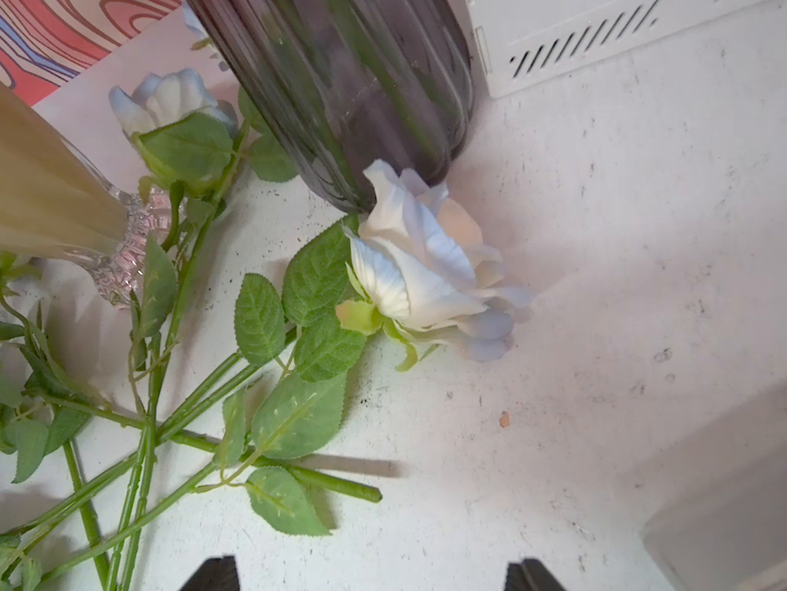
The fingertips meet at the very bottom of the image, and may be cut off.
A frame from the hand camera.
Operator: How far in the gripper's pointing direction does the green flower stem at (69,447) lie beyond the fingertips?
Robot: roughly 0.179 m
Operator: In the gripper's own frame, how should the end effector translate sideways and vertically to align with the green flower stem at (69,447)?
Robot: 0.232 m left, then 0.111 m down
